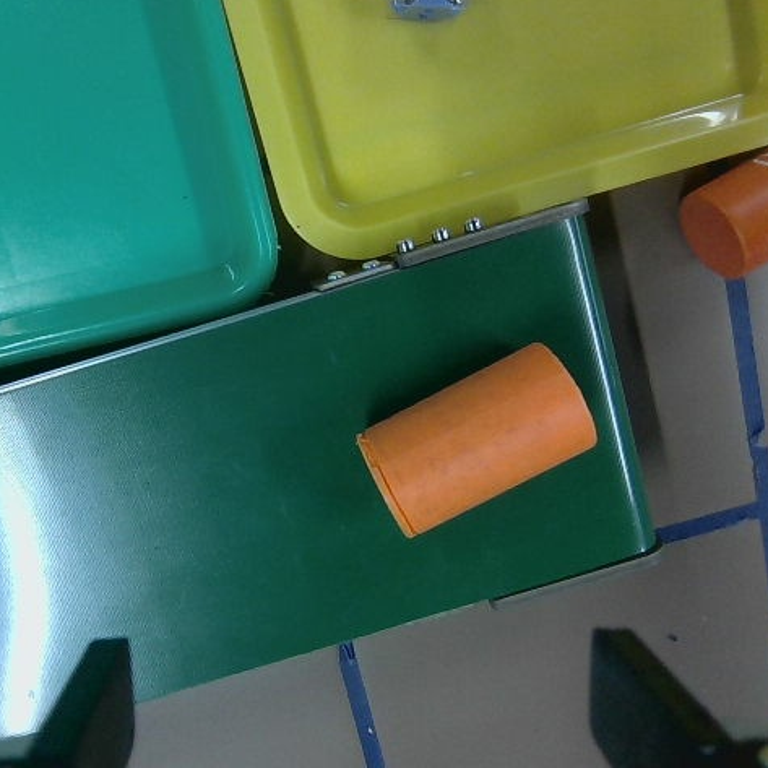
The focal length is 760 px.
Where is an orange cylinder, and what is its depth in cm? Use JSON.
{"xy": [515, 419], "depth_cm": 28.9}
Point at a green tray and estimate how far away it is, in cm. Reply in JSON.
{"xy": [172, 496], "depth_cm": 31.6}
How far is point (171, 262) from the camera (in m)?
0.363
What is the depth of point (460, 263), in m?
0.303
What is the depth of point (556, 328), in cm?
31.1
